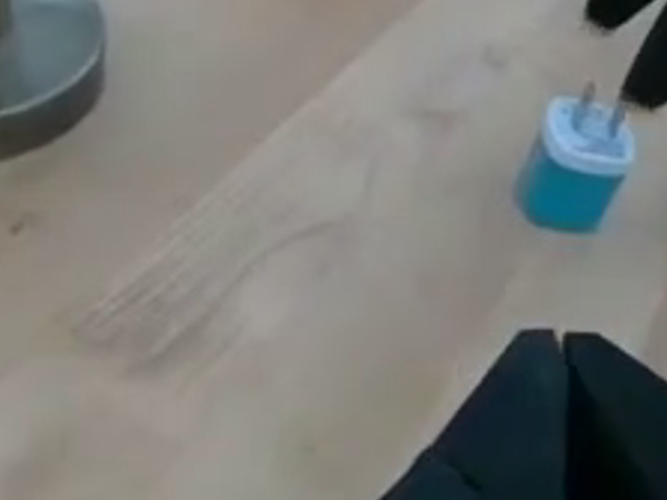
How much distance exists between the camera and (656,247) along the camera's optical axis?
0.33 meters

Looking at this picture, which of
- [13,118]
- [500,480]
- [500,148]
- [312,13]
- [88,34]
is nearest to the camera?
[500,480]

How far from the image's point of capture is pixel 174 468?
24.3cm

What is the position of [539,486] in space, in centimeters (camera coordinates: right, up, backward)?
(1.5, -1.7, -7.0)

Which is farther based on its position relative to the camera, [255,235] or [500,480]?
[255,235]

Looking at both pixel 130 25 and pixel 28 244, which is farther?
pixel 130 25

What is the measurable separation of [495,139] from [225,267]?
0.391 ft

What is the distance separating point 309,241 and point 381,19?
0.13 meters

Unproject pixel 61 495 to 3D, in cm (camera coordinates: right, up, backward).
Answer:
(-6.1, -5.5, -23.4)

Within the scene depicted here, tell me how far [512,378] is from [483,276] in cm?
21.4

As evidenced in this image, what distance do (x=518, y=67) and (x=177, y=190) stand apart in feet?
0.51

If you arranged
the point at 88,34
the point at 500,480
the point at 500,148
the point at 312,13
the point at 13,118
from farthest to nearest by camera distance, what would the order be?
the point at 312,13 > the point at 500,148 > the point at 88,34 > the point at 13,118 > the point at 500,480

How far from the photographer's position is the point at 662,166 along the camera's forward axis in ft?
1.18

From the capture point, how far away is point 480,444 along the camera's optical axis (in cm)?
7.7

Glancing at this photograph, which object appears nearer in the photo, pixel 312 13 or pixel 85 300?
pixel 85 300

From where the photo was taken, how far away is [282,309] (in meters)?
0.28

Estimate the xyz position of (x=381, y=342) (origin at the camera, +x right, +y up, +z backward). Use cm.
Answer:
(1.4, -2.6, -27.8)

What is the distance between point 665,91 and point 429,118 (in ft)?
0.34

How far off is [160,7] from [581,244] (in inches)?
7.00

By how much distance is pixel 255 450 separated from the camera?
249mm

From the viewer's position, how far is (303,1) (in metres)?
0.39

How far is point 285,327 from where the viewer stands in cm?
27.7

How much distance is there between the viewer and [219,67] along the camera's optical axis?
35.0cm
